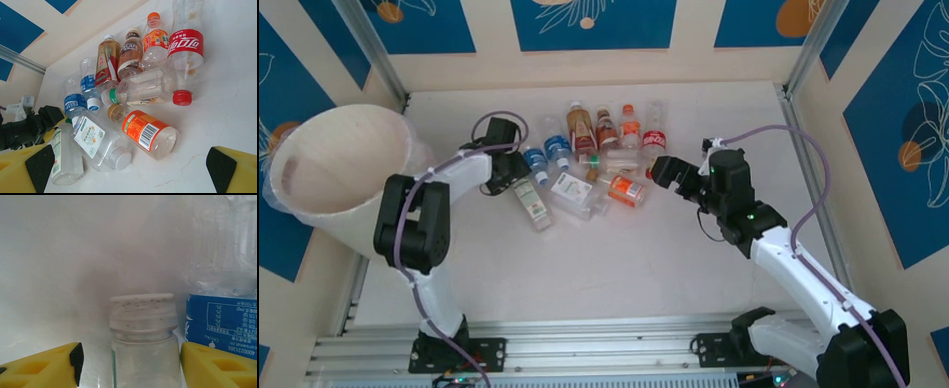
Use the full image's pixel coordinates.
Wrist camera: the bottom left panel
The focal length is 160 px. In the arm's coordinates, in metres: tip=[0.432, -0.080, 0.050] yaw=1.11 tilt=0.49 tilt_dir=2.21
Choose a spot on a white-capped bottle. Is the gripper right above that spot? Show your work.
White-capped bottle: at (142, 327)
Where the gripper would land: (131, 350)
Gap right in the image ≈ 0.003 m
Gap up in the image ≈ 0.017 m
Image right, in the arm's axes = (cos(yaw), sin(yaw)) = (cos(1.11), sin(1.11)) = (0.445, 0.896)
Image up, in the arm's axes = (-sin(yaw), cos(yaw)) = (-0.896, 0.445)
Move = gap right × image right + gap up × image up = 0.003 × (0.445, 0.896) + 0.017 × (-0.896, 0.445) = (-0.014, 0.010) m
New position = tip + move = (0.432, -0.080) + (-0.014, 0.010) = (0.418, -0.070) m
Length of the move = √((-0.014)² + 0.010²) = 0.017 m
Lined up (within 0.02 m)? 0.017 < 0.02, so yes
